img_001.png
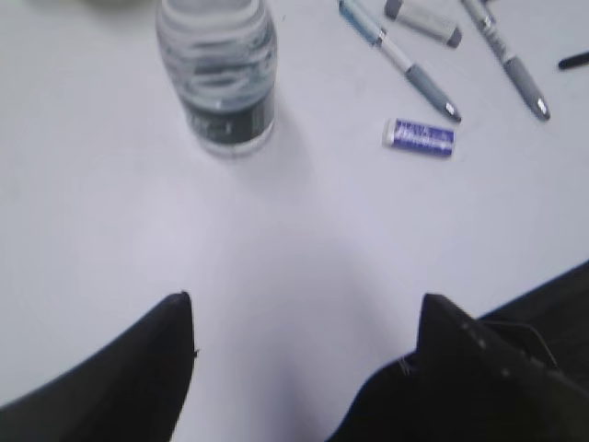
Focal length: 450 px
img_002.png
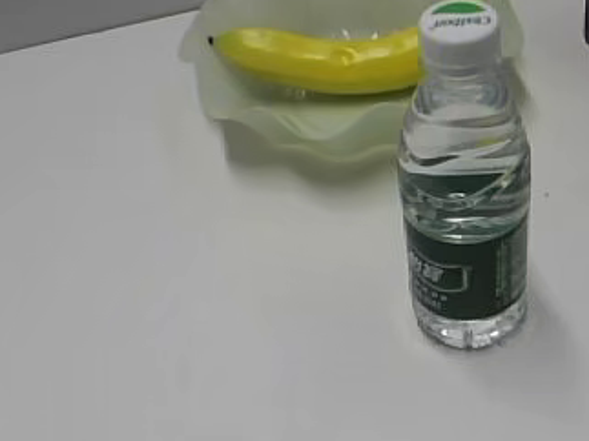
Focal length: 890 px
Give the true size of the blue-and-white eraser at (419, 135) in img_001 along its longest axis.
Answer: 50 mm
